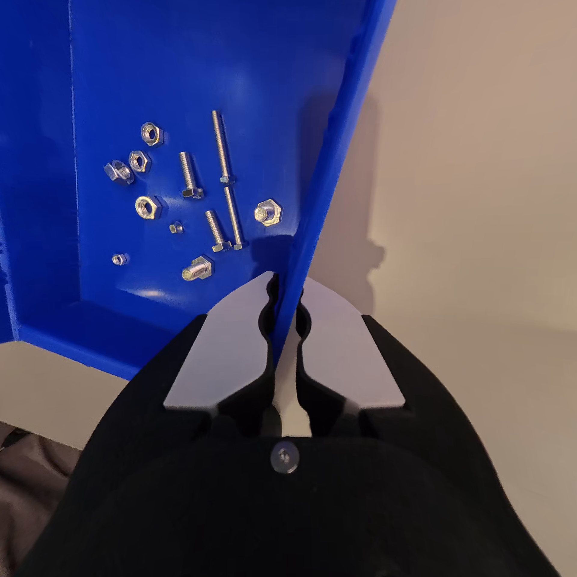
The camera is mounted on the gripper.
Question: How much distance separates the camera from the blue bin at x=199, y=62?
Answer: 0.154m

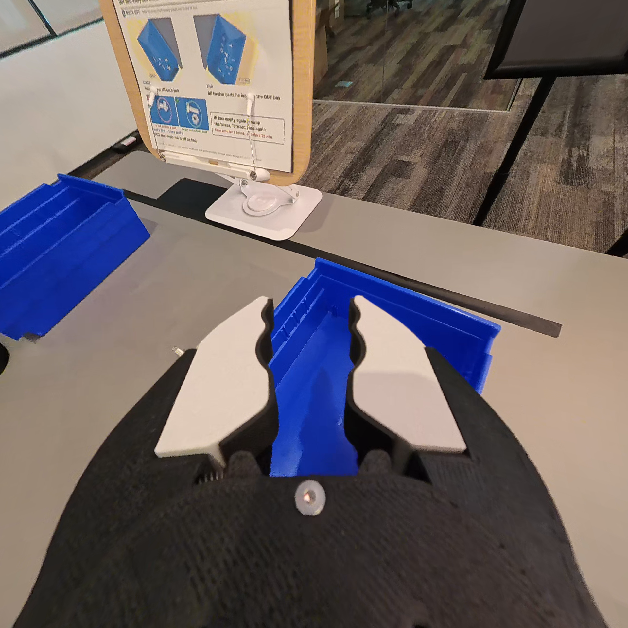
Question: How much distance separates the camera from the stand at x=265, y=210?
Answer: 0.549m

